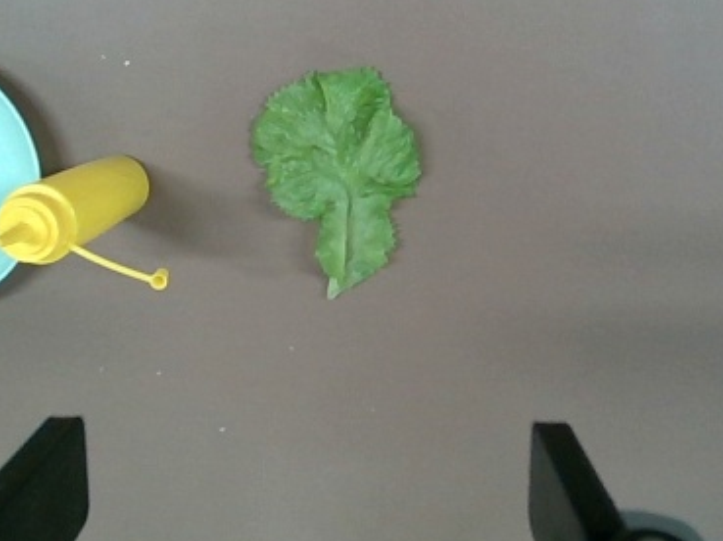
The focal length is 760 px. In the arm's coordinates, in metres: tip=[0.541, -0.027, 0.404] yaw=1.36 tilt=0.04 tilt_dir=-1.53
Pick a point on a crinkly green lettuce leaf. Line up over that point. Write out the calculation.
Crinkly green lettuce leaf: pixel (337, 163)
Spot straight below the gripper: (365, 179)
Offset right in the image ≈ -0.020 m
Offset up in the image ≈ 0.011 m
Image right, in the arm's axes = (cos(yaw), sin(yaw)) = (cos(1.36), sin(1.36)) = (0.209, 0.978)
Image up, in the arm's axes = (-sin(yaw), cos(yaw)) = (-0.978, 0.209)
Move = offset right × image right + offset up × image up = -0.020 × (0.209, 0.978) + 0.011 × (-0.978, 0.209) = (-0.015, -0.017) m
Goal = tip + move = (0.541, -0.027) + (-0.015, -0.017) = (0.526, -0.044) m
Length of the move = √((-0.015)² + (-0.017)²) = 0.023 m
Lined up to begin with (within 0.02 m)? 0.023 ≥ 0.02, so no
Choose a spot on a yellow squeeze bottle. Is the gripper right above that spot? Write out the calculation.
Yellow squeeze bottle: pixel (77, 208)
Spot straight below the gripper: (365, 179)
Offset right in the image ≈ -0.169 m
Offset up in the image ≈ -0.001 m
Image right, in the arm's axes = (cos(yaw), sin(yaw)) = (cos(1.36), sin(1.36)) = (0.209, 0.978)
Image up, in the arm's axes = (-sin(yaw), cos(yaw)) = (-0.978, 0.209)
Move = offset right × image right + offset up × image up = -0.169 × (0.209, 0.978) + (-0.001) × (-0.978, 0.209) = (-0.034, -0.165) m
Goal = tip + move = (0.541, -0.027) + (-0.034, -0.165) = (0.507, -0.192) m
Length of the move = √((-0.034)² + (-0.165)²) = 0.168 m
Lined up (within 0.02 m)? 0.168 ≥ 0.02, so no
